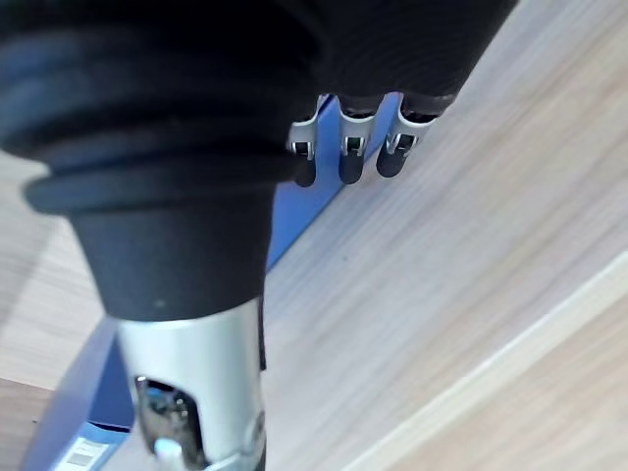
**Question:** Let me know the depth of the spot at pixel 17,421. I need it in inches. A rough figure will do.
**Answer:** 16

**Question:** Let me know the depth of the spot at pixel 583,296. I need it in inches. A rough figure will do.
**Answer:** 4

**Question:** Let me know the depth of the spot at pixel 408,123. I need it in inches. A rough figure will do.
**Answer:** 5

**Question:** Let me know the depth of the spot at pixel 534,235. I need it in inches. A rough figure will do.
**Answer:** 4

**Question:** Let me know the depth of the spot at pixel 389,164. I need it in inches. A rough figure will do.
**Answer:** 6

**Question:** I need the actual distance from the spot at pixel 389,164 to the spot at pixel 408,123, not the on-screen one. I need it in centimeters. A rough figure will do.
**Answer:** 3

